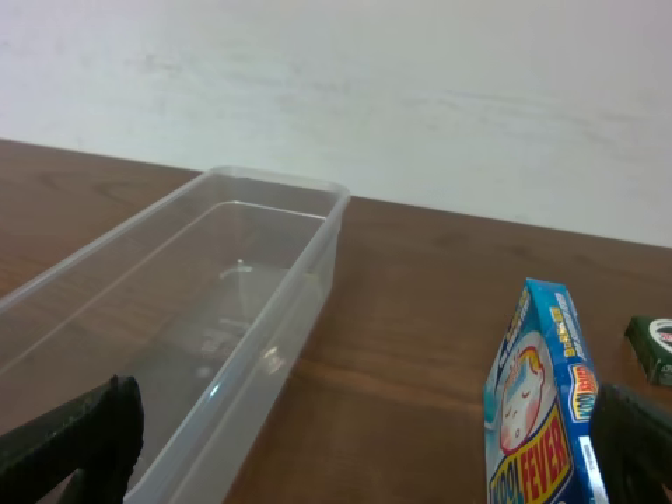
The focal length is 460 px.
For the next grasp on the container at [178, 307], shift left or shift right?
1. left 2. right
1
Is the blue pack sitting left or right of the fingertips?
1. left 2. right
2
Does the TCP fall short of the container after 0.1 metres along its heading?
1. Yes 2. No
1
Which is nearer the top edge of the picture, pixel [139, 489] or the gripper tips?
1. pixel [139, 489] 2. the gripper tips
2
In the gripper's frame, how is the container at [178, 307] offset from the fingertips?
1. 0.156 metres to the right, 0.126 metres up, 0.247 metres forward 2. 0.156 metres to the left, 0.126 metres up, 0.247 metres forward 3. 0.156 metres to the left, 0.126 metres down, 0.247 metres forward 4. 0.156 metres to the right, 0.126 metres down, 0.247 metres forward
3
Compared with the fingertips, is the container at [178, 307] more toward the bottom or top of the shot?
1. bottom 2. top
2
